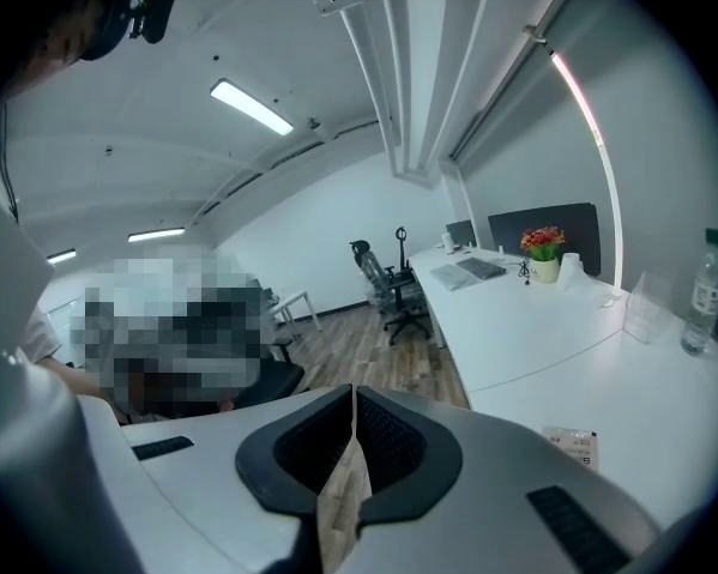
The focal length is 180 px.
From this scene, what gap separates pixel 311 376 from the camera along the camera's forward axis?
1775 millimetres

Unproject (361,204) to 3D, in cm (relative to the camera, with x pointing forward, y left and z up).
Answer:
(295.6, -4.5, 140.6)

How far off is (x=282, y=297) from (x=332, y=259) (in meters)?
1.133

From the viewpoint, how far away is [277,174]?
3.118 meters

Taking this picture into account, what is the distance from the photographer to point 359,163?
9.171ft

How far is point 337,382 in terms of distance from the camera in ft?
5.080

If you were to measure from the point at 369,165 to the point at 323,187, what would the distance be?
35.15 inches

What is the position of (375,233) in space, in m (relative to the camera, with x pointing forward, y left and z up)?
(3.025, -0.285, 0.916)

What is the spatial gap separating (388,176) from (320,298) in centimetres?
256.4

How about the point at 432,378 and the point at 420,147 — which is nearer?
the point at 432,378

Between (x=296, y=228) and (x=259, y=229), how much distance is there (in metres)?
0.933

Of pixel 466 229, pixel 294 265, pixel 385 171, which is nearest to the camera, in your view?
pixel 466 229

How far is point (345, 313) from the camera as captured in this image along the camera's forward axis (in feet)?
11.341

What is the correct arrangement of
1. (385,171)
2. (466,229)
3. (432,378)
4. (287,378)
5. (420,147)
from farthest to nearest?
(385,171)
(420,147)
(466,229)
(432,378)
(287,378)

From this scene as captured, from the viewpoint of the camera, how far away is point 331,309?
11.823ft

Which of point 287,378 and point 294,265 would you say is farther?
point 294,265

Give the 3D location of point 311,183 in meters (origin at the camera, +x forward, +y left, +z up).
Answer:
(3.040, 0.862, 1.894)

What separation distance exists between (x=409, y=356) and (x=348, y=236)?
7.474ft

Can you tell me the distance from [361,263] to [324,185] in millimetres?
2073

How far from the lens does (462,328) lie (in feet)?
1.561

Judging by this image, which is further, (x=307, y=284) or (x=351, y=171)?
(x=307, y=284)

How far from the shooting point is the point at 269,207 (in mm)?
3323

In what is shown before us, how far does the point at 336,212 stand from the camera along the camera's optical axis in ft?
10.099
